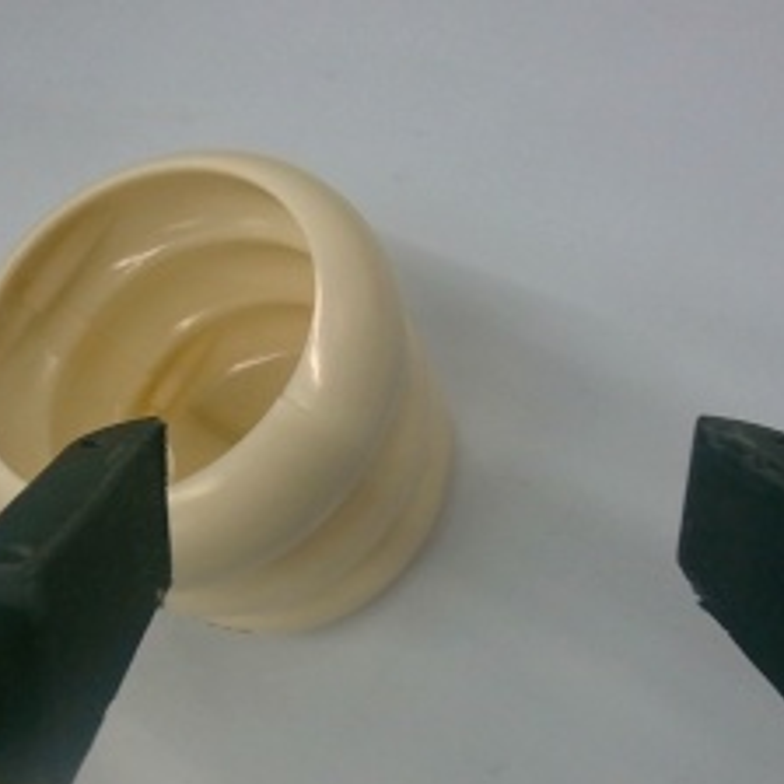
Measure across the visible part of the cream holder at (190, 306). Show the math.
True size ≈ 12.1 cm
Opposite edges: (9, 262), (439, 503)
Size in the image = √((439 - 9)² + (503 - 262)²) = 493 px
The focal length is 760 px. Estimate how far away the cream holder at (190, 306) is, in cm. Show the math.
Depth = focal length · true size / size in the image = 760 · 12.1 / 493 = 18.7 cm
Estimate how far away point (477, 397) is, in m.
0.236
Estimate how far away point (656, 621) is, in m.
0.199
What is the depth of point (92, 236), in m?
0.180
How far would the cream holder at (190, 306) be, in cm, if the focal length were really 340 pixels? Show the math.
Depth = focal length · true size / size in the image = 340 · 12.1 / 493 = 8.3 cm
